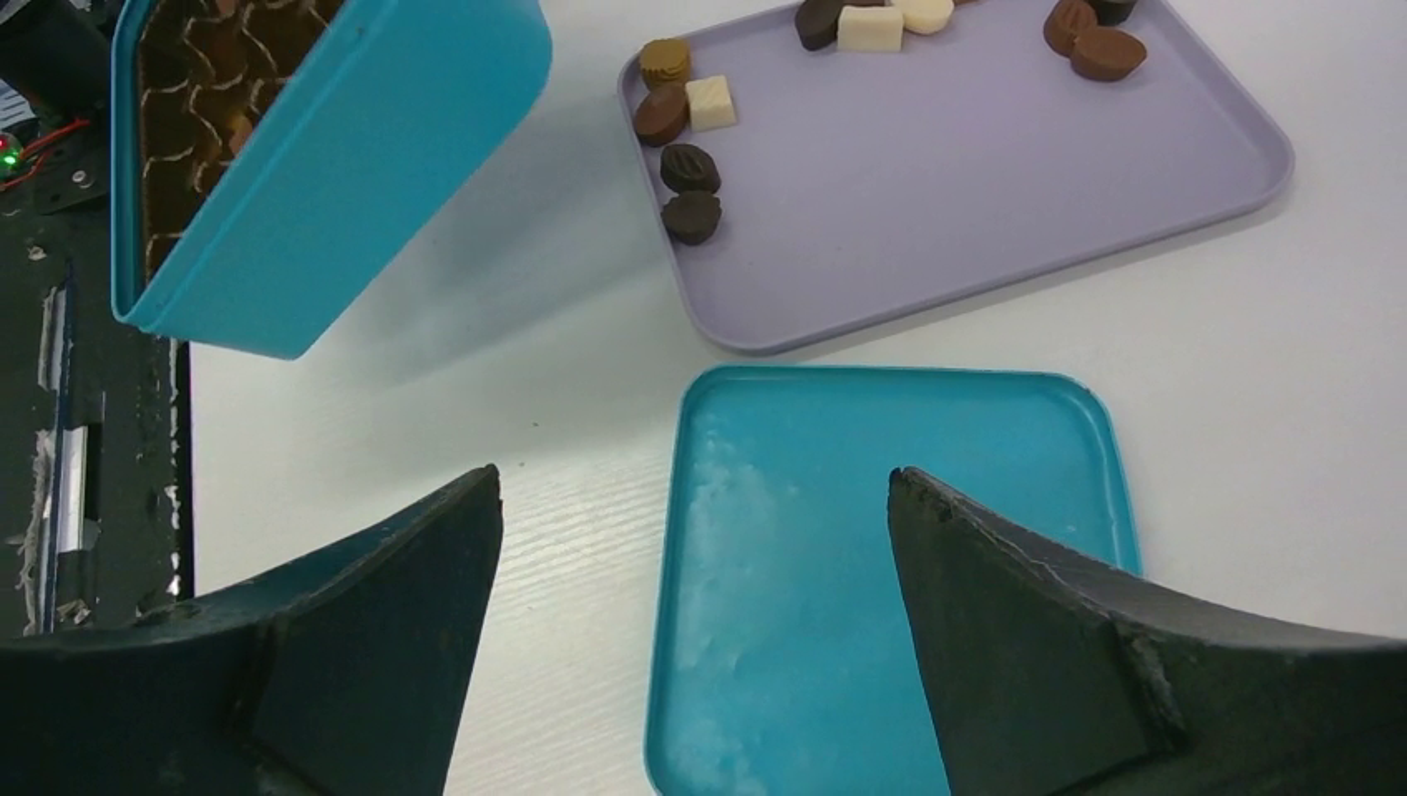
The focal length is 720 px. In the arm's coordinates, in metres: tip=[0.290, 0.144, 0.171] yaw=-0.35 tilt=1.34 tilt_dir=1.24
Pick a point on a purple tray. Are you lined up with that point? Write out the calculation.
Purple tray: pixel (939, 169)
Spot straight below the gripper: (732, 610)
Gap right in the picture ≈ 0.114 m
Gap up in the picture ≈ 0.222 m
Picture right, in the arm's axes = (cos(yaw), sin(yaw)) = (cos(-0.35), sin(-0.35)) = (0.939, -0.343)
Picture up, in the arm's axes = (-sin(yaw), cos(yaw)) = (0.343, 0.939)
Move = gap right × picture right + gap up × picture up = 0.114 × (0.939, -0.343) + 0.222 × (0.343, 0.939) = (0.183, 0.169) m
Target = tip + move = (0.290, 0.144) + (0.183, 0.169) = (0.473, 0.313) m
Length of the move = √(0.183² + 0.169²) = 0.249 m
Lined up (within 0.02 m)? 0.249 ≥ 0.02, so no
